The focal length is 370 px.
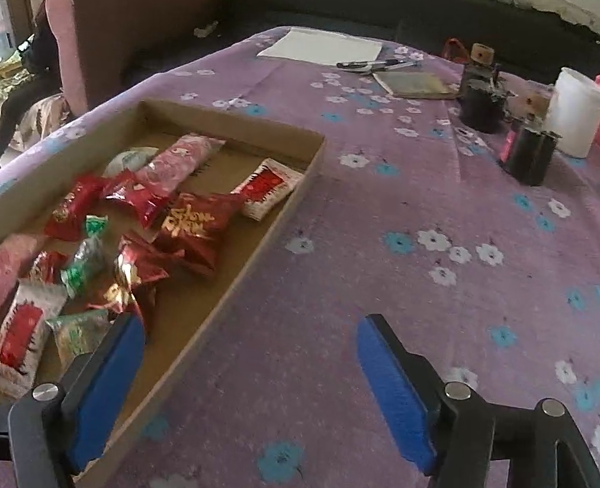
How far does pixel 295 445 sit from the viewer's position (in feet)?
0.527

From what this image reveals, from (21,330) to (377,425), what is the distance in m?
0.206

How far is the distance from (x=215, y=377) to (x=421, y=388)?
13.3cm

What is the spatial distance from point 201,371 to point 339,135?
0.897 feet

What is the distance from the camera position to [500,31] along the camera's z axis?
111.9 cm

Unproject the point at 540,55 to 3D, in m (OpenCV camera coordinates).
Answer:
(1.009, -0.720, 1.093)

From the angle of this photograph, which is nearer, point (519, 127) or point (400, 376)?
point (400, 376)

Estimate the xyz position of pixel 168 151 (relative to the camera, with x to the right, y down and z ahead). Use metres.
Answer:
(-0.111, -0.079, 0.290)

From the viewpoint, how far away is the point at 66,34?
964 millimetres

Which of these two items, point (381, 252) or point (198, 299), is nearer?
point (198, 299)

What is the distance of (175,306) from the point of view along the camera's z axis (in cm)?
20.7

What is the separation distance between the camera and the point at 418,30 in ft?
4.063

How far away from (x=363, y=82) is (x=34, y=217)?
455 mm

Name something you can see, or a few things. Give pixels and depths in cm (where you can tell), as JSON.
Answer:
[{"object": "sofa", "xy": [132, 15], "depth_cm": 111.2}, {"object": "white cup", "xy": [580, 110]}, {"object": "seated person", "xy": [46, 50], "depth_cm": 117.2}]

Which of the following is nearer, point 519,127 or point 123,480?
point 123,480

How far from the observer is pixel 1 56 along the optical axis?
1.985 meters

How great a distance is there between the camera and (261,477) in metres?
0.148

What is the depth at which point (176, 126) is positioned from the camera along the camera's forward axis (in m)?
0.333
